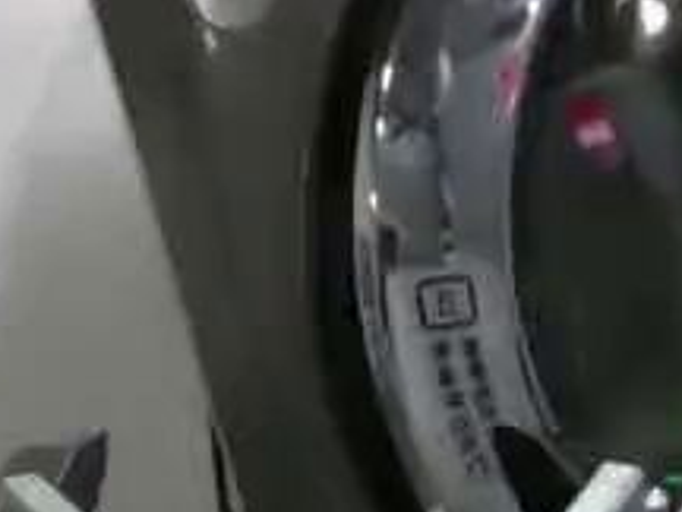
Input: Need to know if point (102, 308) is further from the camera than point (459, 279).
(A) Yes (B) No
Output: A
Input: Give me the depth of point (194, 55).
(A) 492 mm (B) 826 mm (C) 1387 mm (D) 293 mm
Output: A
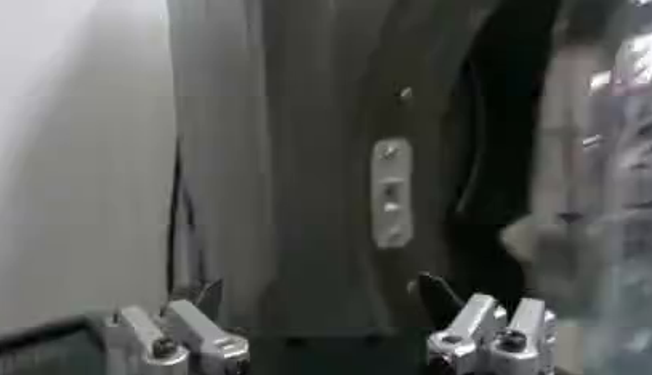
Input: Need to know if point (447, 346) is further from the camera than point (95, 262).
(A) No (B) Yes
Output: A
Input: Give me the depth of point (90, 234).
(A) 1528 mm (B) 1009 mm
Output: B
